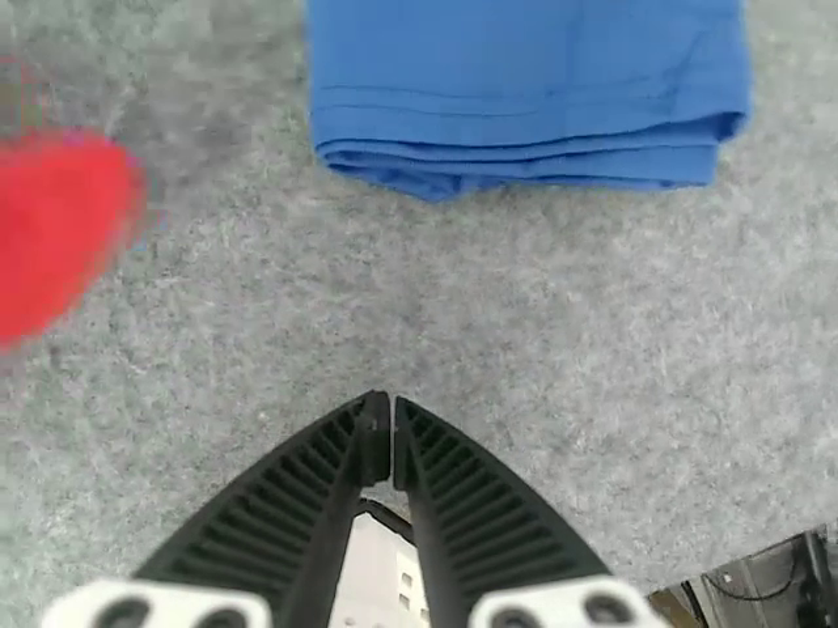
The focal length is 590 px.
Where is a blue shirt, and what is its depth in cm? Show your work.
Position in the image: (524, 79)
Endpoints: (309, 100), (750, 100)
Apparent size = 750 - 309 = 441 px
True size ≈ 13.6 cm
Distance from the camera = focal length × true size / apparent size = 590 × 13.6 / 441 = 18.2 cm
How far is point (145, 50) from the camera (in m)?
0.21
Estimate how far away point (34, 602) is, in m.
0.24
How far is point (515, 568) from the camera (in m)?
0.08
